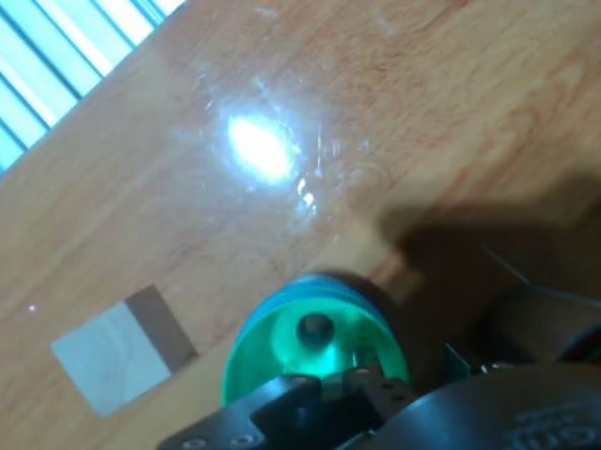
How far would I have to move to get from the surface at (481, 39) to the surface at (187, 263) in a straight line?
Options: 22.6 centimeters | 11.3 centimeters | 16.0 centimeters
22.6 centimeters
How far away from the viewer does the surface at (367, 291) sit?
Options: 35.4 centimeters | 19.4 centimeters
35.4 centimeters
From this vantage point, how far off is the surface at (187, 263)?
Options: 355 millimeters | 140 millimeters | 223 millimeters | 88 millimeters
355 millimeters
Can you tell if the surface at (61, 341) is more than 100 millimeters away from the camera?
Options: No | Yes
Yes
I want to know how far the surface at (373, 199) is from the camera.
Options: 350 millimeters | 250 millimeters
350 millimeters
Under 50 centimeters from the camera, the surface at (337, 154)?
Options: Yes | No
Yes
